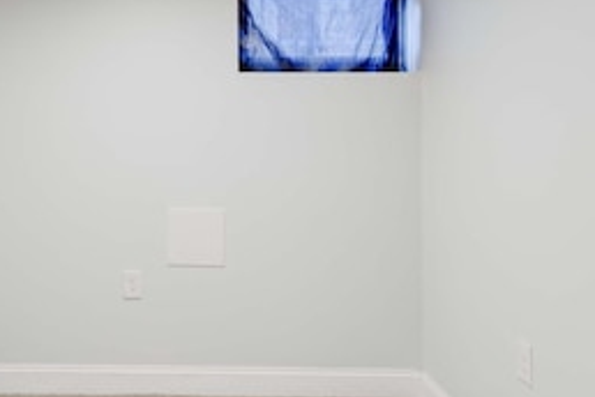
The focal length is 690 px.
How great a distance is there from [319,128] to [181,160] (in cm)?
69

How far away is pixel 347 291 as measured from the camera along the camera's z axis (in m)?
3.53

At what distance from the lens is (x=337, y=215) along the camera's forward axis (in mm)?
3477

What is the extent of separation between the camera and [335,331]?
355 cm

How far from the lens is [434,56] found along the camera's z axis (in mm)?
3277

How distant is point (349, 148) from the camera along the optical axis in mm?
3453

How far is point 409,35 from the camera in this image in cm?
351

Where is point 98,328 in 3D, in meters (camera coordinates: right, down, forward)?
(-0.99, 0.64, 3.37)

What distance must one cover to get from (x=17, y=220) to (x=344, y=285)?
1.62 m

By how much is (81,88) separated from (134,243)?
799 millimetres

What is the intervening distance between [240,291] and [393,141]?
1.03 meters

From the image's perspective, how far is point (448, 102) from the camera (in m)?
3.16

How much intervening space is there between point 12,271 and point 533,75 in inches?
95.2

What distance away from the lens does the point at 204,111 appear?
3.32 m

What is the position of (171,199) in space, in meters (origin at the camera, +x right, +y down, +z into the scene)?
(-0.62, 0.00, 3.35)

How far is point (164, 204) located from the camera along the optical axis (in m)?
3.35

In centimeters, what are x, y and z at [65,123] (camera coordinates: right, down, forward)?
(-112, -36, 320)

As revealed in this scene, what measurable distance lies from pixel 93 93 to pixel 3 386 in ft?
4.92
